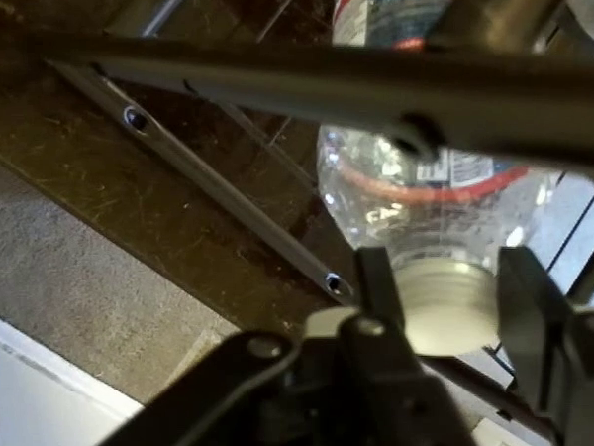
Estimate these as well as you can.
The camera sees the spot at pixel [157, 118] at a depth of 0.41 meters.
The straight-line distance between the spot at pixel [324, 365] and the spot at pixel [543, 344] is 0.04 meters.
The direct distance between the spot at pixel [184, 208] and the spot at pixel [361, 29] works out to 0.26 meters.
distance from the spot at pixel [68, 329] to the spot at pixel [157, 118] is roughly 0.89 meters
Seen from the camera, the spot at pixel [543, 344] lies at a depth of 0.14 meters.
